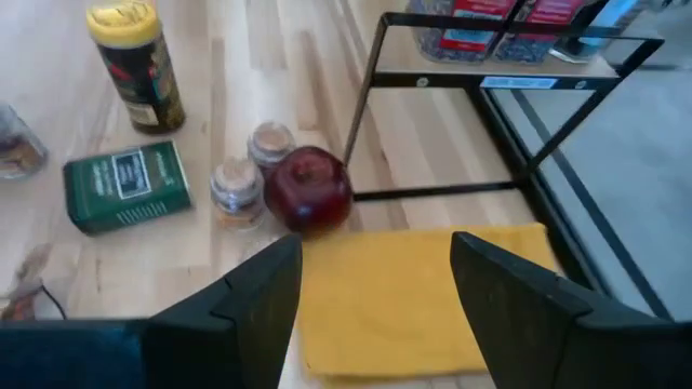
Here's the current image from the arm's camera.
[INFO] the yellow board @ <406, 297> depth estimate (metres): 0.282
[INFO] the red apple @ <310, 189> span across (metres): 0.062
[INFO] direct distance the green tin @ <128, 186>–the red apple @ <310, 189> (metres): 0.142
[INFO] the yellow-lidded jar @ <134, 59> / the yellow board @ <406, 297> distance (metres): 0.281
